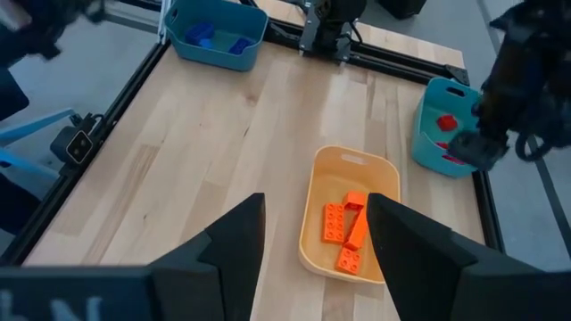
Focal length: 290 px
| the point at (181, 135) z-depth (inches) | 21.6 |
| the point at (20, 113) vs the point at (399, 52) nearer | point at (399, 52) |
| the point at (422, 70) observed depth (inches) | 30.3 |
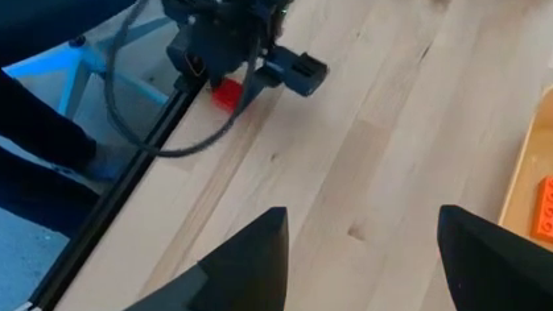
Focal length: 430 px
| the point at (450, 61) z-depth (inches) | 20.2 |
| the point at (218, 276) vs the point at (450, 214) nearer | point at (218, 276) |
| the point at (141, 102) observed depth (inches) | 62.6 |
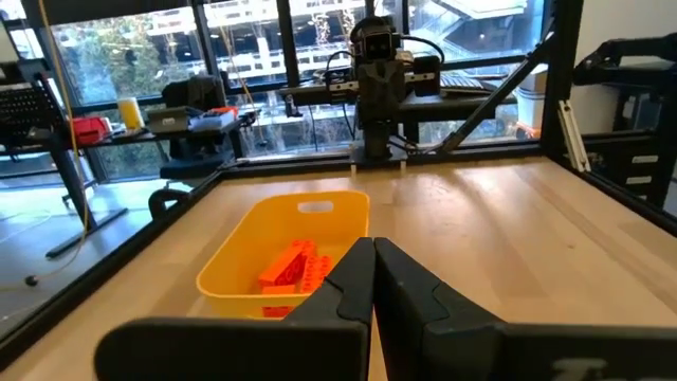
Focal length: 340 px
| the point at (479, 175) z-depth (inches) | 26.2 |
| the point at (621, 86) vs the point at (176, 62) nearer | point at (621, 86) |
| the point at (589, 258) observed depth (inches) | 15.3 |
